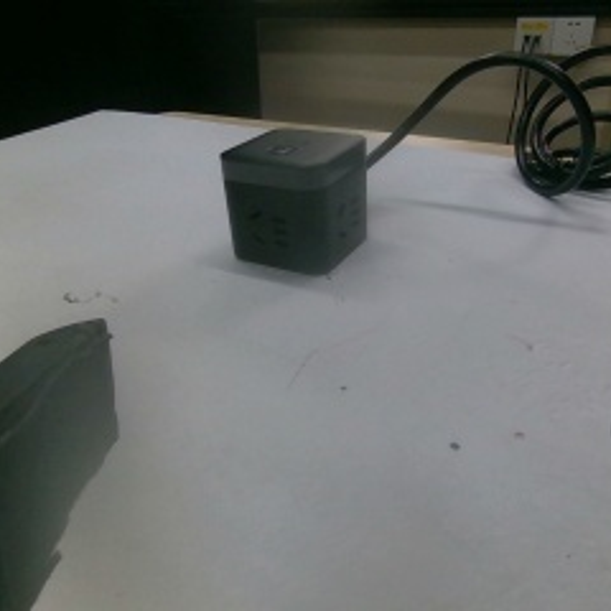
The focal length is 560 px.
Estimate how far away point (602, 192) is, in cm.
34.9
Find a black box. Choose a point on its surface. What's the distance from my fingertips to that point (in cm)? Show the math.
Where the fingertips would meet: pixel (358, 337), depth: about 11.2 cm
Black box: pixel (294, 174), depth: about 25.4 cm
Ahead = object depth - fingertip depth = 25.4 - 11.2 = 14.2 cm
Right of the fingertips: about -1.8 cm
Down from the fingertips: about -6.6 cm
Straight-line distance = sqrt(ahead^2 + right^2 + down^2) = sqrt(14.2^2 + (-1.8)^2 + (-6.6)^2) = 15.8 cm
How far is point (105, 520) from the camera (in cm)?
16.2
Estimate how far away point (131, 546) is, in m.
0.155
